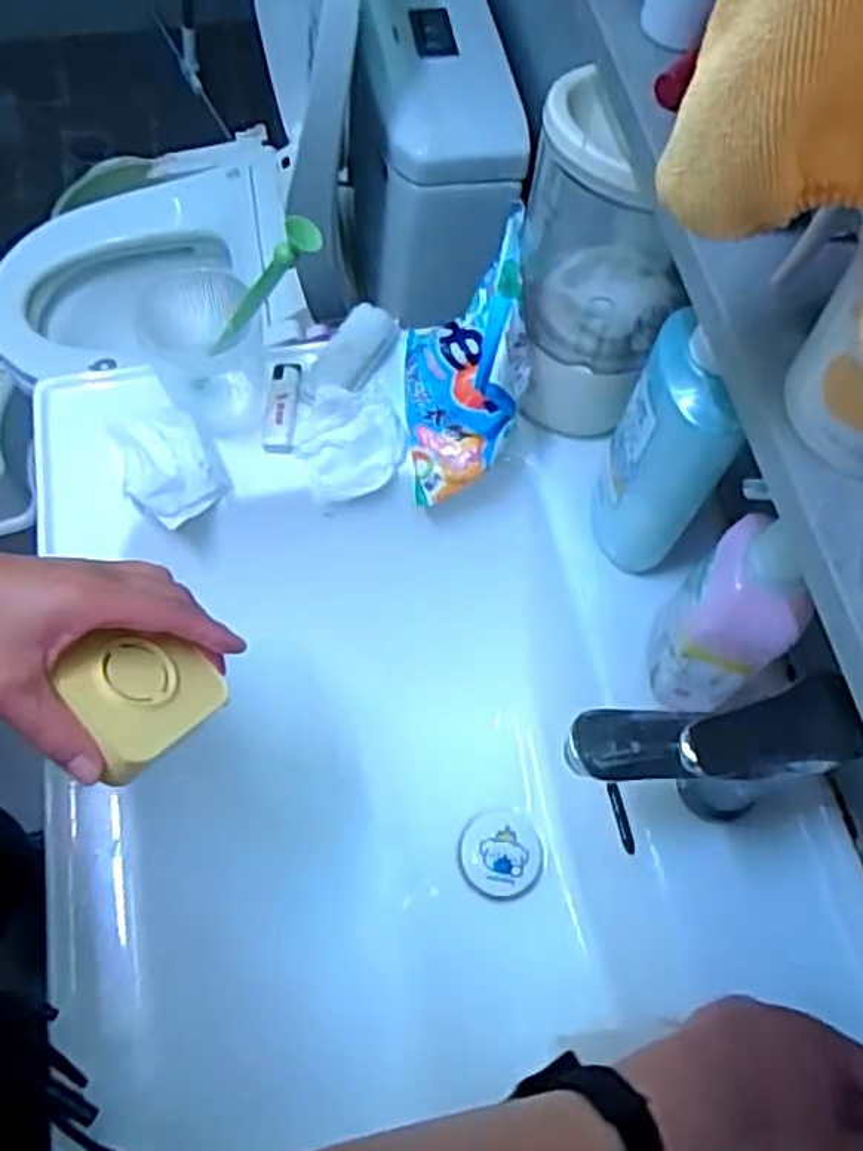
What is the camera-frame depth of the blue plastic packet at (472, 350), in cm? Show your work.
Edges: (521, 205), (426, 508)
Real size parallel to the image plane ≈ 22.9 cm
Size in pixels = √((521 - 426)² + (508 - 205)²) = 318 px
Focal length ≈ 880 px
Depth = focal length · real size / size in pixels = 880 · 22.9 / 318 = 63.4 cm
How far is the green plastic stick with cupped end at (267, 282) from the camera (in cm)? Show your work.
Edges: (298, 215), (219, 353)
Real size parallel to the image plane ≈ 10.5 cm
Size in pixels = √((298 - 219)² + (353 - 215)²) = 159 px
Depth = focal length · real size / size in pixels = 880 · 10.5 / 159 = 58.1 cm
